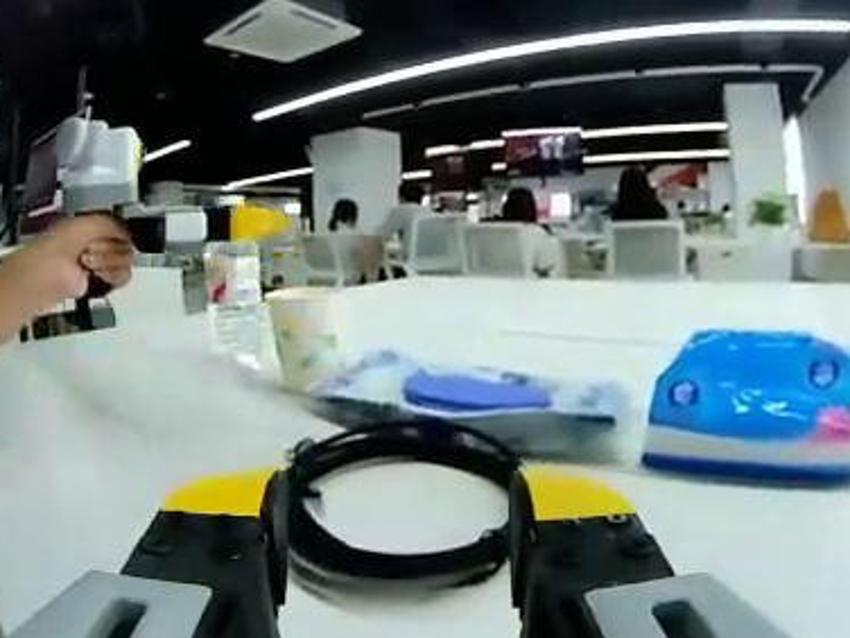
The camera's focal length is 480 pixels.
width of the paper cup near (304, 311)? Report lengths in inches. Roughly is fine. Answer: 2
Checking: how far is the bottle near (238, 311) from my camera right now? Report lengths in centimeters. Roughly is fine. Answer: 48
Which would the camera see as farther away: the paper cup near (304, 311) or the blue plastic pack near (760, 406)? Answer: paper cup
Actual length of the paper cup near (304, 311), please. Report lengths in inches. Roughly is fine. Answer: 3
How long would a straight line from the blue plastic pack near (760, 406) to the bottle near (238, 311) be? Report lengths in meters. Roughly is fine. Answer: 0.46
